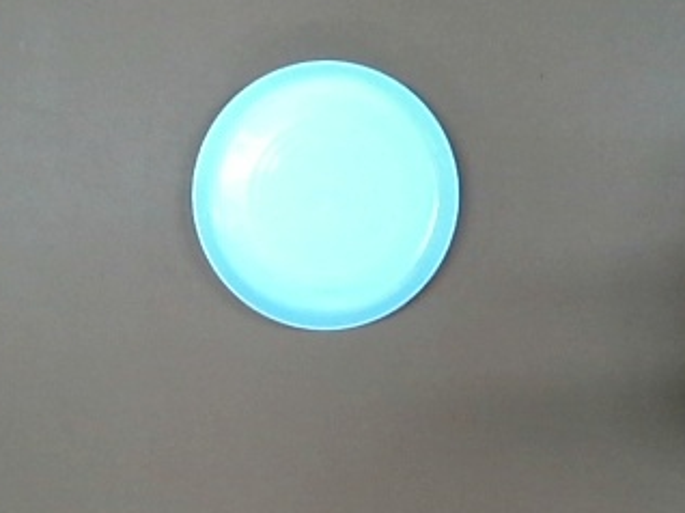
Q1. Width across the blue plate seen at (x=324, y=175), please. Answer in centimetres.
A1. Somewhere near 18.5 centimetres.

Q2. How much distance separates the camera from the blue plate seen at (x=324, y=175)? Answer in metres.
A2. It's about 0.588 metres away.

